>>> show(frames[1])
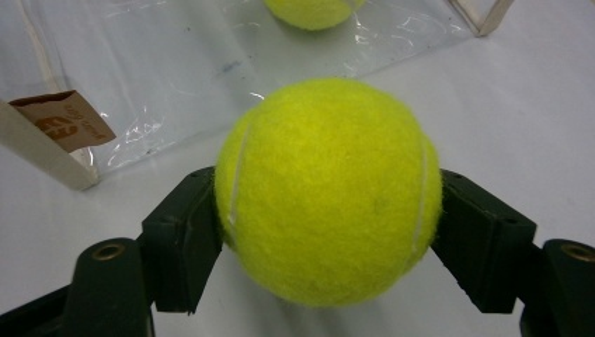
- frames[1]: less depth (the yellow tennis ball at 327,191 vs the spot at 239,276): the yellow tennis ball at 327,191
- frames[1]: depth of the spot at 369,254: 2.6 inches
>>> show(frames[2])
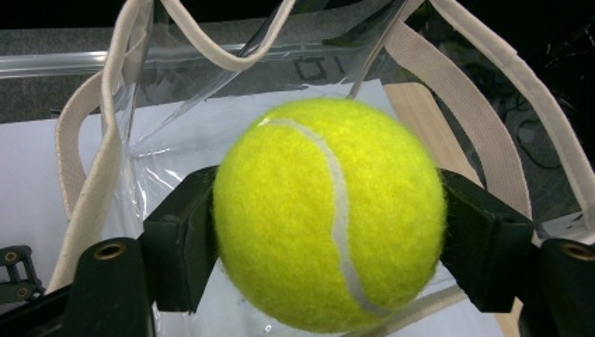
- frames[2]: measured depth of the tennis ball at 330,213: 2.5 inches
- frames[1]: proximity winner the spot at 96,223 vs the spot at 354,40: the spot at 96,223
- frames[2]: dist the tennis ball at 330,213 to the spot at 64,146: 5.3 inches
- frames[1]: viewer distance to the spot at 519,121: 6.7 inches
